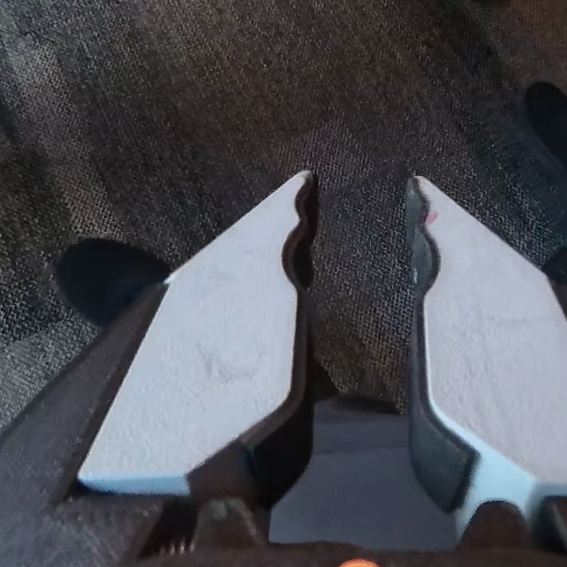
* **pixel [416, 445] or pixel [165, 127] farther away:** pixel [165, 127]
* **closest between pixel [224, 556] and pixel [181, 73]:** pixel [224, 556]
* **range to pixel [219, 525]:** 0.06m
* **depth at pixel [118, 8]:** 0.93m
